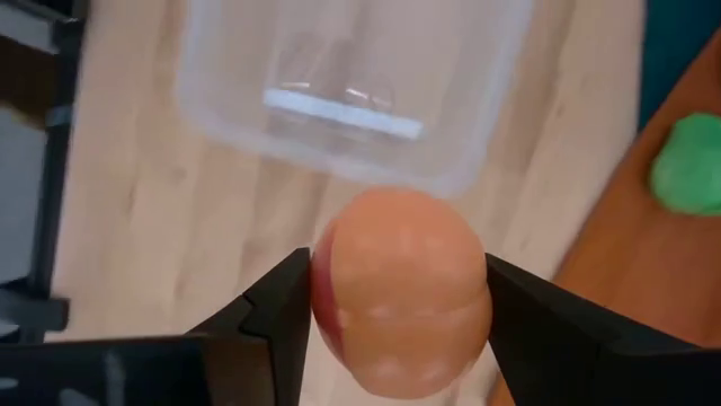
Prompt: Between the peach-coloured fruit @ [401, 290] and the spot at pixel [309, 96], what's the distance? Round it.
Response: 20 centimeters

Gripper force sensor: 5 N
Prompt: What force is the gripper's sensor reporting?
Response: The gripper's force sensor reports 5 N.

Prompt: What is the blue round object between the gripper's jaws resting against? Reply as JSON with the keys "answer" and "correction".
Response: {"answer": null, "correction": "The round object between the jaws is orange or peach-coloured, not blue."}

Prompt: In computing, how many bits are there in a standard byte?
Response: Eight bits

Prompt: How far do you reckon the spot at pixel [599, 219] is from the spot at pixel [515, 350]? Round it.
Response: 21 centimeters

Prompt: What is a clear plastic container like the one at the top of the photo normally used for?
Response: It is normally used for holding or storing things.

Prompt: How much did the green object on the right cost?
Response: Can't tell from the photo.

